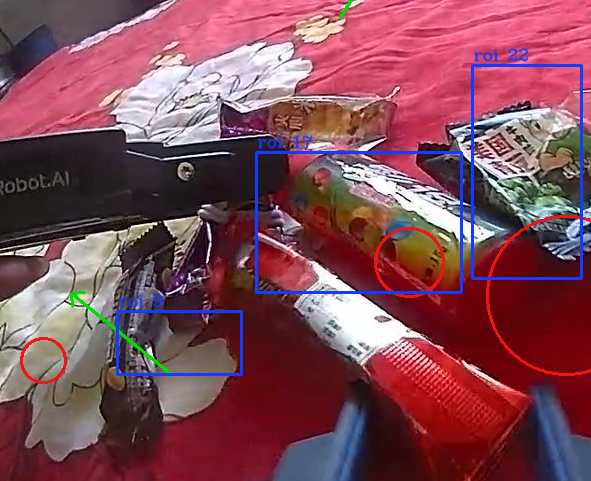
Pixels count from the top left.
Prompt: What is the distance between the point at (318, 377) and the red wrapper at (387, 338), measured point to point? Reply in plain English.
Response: Straight-line distance, the point at (318, 377) to the red wrapper at (387, 338): 3.7 cm.

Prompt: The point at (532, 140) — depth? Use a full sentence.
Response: Along the camera's viewing axis, the point at (532, 140) is 14.7 cm out.

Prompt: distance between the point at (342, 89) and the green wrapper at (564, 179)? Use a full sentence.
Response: The direct distance between the point at (342, 89) and the green wrapper at (564, 179) works out to 13.9 cm.

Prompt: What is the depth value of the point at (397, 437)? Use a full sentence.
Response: The camera sees the point at (397, 437) at a depth of 11.8 cm.

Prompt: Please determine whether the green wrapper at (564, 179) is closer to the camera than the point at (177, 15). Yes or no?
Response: yes

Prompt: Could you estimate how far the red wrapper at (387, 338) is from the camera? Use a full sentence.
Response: The distance from the camera to the red wrapper at (387, 338) is 11.3 cm.

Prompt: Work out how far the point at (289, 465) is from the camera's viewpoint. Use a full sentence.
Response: The camera's distance to the point at (289, 465) comes out to 9.2 cm.

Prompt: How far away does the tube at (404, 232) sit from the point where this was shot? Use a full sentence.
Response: The z-distance from the camera to the tube at (404, 232) is 13.2 cm.

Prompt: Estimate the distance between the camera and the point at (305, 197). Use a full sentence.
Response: The range from the camera to the point at (305, 197) is 16.6 cm.

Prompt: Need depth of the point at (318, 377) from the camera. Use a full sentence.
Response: Relative to the camera, the point at (318, 377) sits at a depth of 14.3 cm.

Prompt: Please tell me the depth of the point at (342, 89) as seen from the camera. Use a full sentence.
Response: The camera sees the point at (342, 89) at a depth of 25.3 cm.

